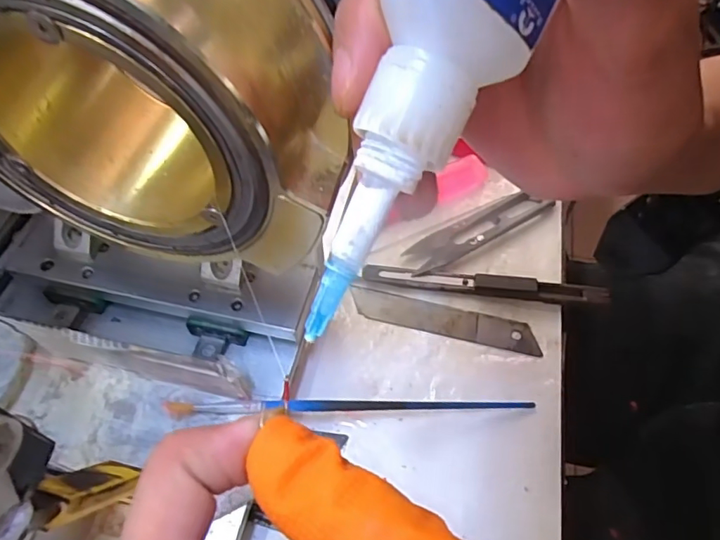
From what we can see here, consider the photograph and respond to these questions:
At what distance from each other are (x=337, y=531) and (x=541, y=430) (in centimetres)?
17.4

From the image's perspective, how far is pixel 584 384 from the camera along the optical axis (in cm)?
39.6

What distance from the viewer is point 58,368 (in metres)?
0.227

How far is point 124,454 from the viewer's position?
21.0 cm

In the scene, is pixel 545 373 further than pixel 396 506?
Yes

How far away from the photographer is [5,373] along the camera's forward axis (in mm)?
209

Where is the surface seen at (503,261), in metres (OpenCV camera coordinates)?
(0.081, -0.005, 0.295)

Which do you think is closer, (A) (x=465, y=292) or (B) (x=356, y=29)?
(B) (x=356, y=29)

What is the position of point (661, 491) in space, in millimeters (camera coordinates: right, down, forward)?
(191, 140, 328)

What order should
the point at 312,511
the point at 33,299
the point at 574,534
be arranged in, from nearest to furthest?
the point at 312,511, the point at 33,299, the point at 574,534

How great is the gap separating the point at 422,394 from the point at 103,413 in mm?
141

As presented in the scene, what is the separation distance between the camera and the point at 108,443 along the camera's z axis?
0.212m

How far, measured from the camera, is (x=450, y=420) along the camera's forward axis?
0.244m

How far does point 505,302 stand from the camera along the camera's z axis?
0.911 feet

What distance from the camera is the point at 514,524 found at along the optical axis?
216 mm

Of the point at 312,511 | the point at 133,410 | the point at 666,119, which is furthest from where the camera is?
the point at 133,410

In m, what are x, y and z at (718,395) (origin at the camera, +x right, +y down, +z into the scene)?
(0.236, 0.083, 0.342)

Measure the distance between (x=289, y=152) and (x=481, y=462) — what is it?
6.53 inches

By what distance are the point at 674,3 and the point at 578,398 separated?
34.1cm

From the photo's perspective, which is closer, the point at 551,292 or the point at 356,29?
the point at 356,29

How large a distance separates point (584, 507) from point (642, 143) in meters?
0.296

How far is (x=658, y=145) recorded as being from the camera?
135 mm

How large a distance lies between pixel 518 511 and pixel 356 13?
203 mm
